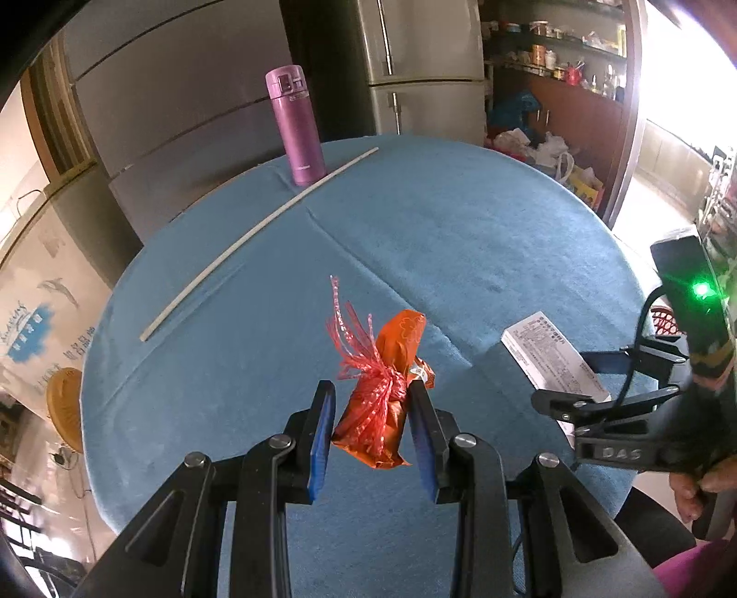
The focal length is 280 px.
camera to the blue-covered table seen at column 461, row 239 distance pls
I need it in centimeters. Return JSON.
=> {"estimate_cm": 31.0}
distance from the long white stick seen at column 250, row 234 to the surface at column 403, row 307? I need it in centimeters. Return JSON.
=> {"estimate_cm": 25.9}
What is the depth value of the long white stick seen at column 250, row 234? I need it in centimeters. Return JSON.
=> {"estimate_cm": 37.5}
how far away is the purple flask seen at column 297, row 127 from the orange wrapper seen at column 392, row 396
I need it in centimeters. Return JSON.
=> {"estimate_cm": 44.8}
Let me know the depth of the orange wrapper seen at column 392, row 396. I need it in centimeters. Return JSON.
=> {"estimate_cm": 10.5}
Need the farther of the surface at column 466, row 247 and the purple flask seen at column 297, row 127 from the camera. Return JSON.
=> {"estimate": "purple flask seen at column 297, row 127"}
